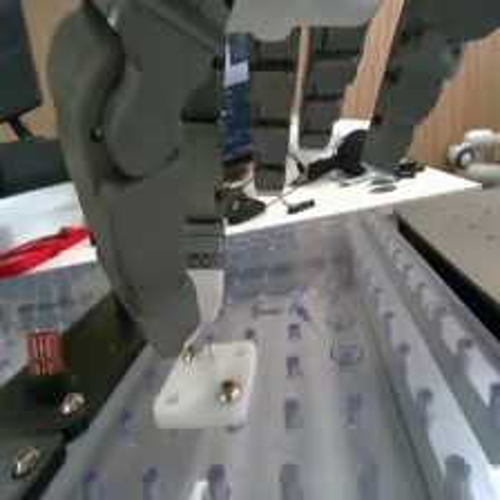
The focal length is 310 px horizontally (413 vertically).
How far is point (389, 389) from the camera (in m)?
0.119
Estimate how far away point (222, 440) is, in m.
0.114
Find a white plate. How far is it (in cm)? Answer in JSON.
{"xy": [195, 411], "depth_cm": 12.1}
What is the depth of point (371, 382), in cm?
12.4
